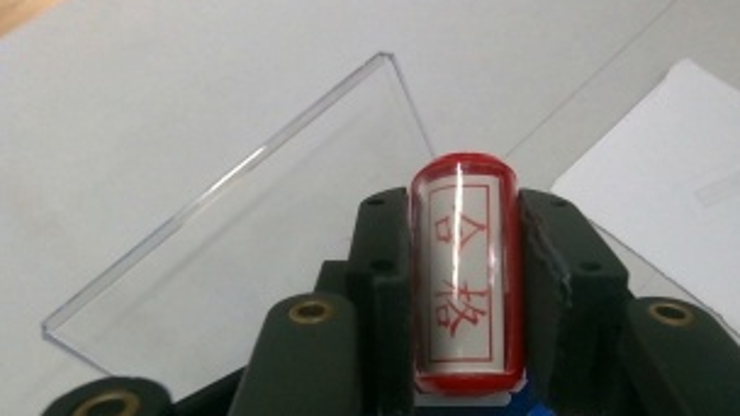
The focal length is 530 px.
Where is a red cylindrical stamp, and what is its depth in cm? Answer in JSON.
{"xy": [466, 290], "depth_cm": 10.2}
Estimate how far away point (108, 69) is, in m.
0.315
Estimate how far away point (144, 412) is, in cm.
6.2
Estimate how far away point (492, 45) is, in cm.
30.0
